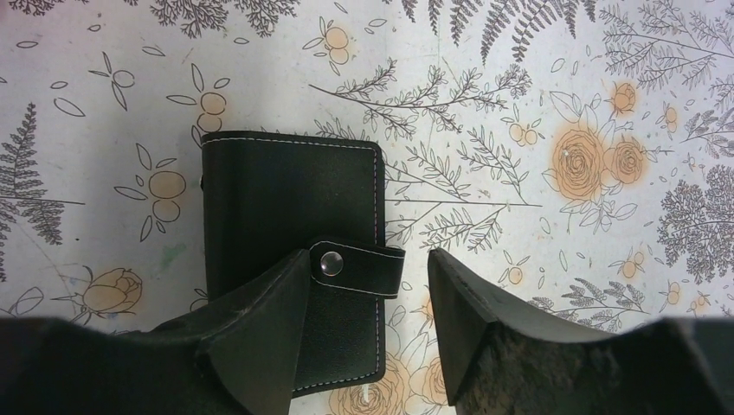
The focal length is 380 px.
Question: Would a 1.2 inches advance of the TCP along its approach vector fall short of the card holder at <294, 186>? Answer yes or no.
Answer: no

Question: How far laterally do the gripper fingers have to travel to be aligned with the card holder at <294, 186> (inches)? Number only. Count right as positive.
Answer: -1.1

